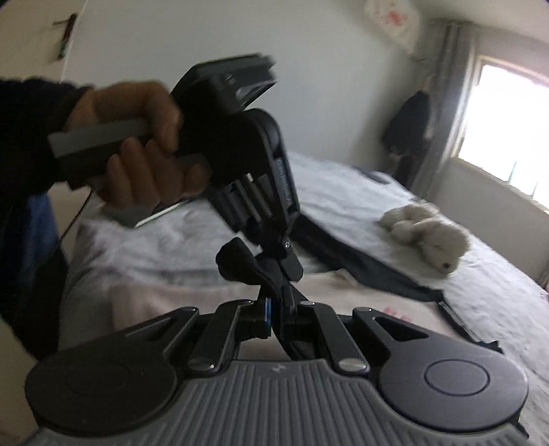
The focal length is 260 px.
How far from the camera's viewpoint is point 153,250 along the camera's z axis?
287mm

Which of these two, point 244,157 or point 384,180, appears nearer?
point 244,157

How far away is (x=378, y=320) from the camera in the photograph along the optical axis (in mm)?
80

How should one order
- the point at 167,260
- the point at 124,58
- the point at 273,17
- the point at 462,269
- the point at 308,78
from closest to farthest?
1. the point at 167,260
2. the point at 462,269
3. the point at 124,58
4. the point at 273,17
5. the point at 308,78

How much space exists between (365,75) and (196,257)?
233.7cm

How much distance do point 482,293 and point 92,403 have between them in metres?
0.747

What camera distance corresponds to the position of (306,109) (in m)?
1.899

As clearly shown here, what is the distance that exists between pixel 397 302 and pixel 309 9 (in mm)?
2011

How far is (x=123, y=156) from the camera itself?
144 mm

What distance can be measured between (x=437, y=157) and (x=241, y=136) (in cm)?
266.3

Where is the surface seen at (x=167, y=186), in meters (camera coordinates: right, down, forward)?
(-0.076, -0.026, 0.170)

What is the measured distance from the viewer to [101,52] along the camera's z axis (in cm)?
99.7

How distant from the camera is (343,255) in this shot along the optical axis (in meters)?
0.414

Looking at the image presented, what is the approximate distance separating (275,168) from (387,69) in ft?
8.514

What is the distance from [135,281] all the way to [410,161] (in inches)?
109.80

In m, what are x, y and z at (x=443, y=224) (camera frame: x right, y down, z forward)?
(0.417, 0.001, 0.537)

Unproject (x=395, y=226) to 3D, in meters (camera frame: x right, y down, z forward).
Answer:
(0.318, 0.008, 0.627)

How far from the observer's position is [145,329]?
0.225 feet

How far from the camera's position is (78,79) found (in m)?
0.999

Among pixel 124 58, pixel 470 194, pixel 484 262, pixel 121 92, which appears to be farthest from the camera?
pixel 470 194

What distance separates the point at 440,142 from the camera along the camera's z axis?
6.930ft

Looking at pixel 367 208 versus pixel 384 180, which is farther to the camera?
pixel 384 180

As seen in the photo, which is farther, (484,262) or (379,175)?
(379,175)
